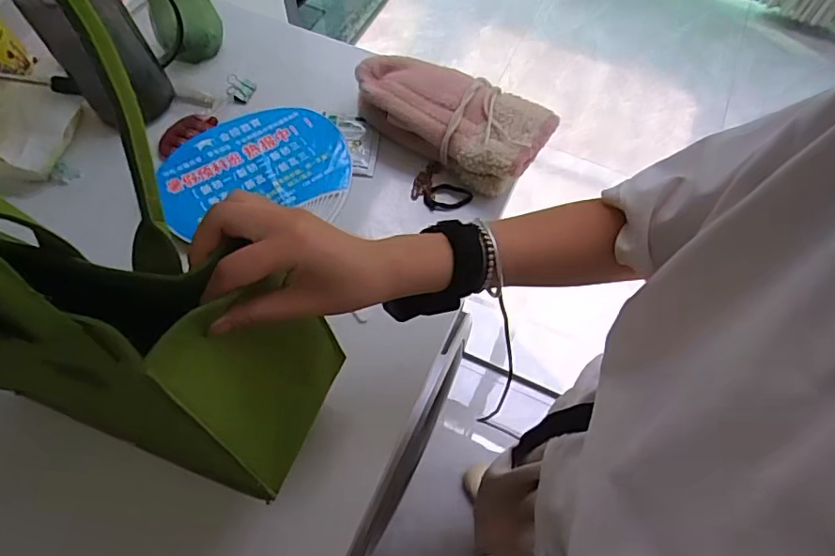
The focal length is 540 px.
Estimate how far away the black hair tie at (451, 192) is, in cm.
63.7
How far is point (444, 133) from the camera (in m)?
0.613
